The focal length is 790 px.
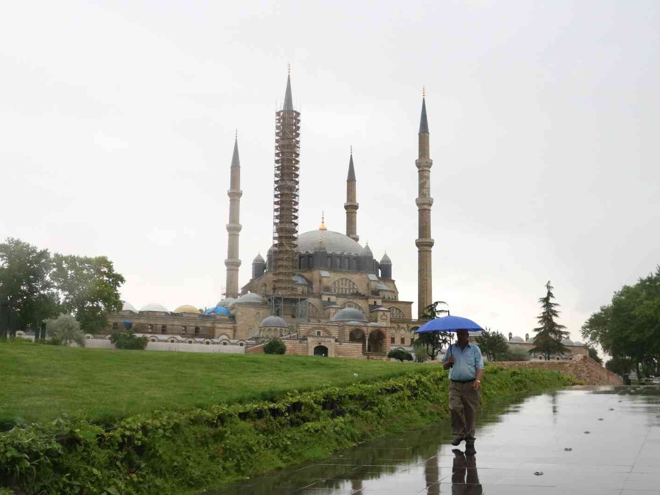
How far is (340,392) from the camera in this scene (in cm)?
1167

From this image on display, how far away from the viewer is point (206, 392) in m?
11.4

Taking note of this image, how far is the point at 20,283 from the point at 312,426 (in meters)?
29.8

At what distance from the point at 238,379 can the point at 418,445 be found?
5368mm

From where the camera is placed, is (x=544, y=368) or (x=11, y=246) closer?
(x=544, y=368)

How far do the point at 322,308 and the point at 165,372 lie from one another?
5898 cm

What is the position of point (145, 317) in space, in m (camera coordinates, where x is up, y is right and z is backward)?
(-6.02, -15.90, -68.53)

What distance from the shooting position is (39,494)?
247 inches

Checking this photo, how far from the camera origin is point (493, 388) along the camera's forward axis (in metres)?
18.6

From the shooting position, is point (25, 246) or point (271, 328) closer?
point (25, 246)

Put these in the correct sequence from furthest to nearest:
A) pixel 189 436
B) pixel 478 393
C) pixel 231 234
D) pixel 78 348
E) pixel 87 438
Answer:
pixel 231 234 > pixel 78 348 > pixel 478 393 > pixel 189 436 > pixel 87 438

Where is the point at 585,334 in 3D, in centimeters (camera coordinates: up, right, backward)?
(-805, 2380, -7336)

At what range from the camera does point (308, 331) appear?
6122cm

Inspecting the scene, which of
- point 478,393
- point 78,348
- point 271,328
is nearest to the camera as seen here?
point 478,393

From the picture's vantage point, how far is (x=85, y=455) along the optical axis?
6.81 m

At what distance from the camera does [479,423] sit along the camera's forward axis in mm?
12431

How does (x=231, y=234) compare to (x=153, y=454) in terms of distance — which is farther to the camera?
(x=231, y=234)

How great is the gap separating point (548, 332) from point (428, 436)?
58.5m

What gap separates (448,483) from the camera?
24.8 feet

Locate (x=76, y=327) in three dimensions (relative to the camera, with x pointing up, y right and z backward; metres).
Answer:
(-4.08, -12.88, -40.60)

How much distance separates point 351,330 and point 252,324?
9.47 m

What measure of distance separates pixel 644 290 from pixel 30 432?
50.7m

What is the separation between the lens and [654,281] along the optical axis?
50.8m
